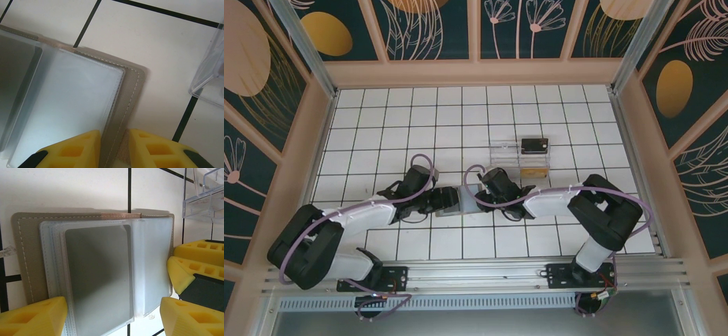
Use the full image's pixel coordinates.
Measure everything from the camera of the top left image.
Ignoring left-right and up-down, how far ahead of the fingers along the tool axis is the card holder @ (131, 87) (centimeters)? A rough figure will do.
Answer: approximately 2 centimeters
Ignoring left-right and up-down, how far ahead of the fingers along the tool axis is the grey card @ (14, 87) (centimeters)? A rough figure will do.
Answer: approximately 3 centimeters
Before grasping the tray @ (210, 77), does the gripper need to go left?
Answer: no
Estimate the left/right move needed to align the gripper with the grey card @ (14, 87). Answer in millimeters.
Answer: 84 millimeters left
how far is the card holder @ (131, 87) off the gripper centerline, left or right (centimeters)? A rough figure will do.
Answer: 1 centimeter right
